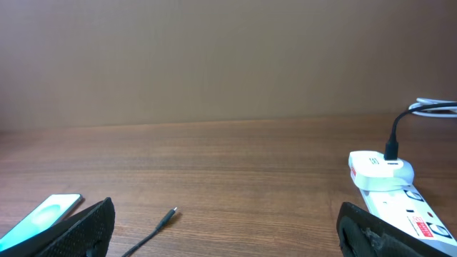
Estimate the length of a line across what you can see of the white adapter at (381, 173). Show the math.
Real size ≈ 5.2 cm
Edge pixels: (381, 153), (381, 190)
Size in the image = 190 - 153 = 37 px
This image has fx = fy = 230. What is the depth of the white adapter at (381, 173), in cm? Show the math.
Depth = focal length × real size / size in the image = 230 × 5.2 / 37 = 32.3 cm
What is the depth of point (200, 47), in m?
0.573
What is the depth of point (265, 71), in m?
0.571
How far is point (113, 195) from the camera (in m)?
0.408
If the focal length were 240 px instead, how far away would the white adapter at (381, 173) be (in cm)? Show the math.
Depth = focal length × real size / size in the image = 240 × 5.2 / 37 = 33.7 cm
